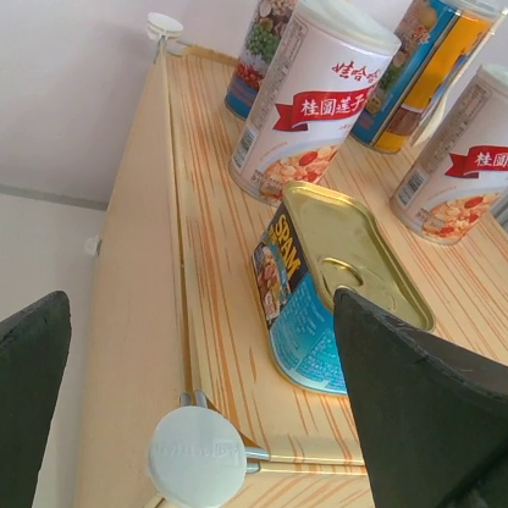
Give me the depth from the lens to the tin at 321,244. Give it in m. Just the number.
0.219

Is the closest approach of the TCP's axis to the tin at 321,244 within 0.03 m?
no

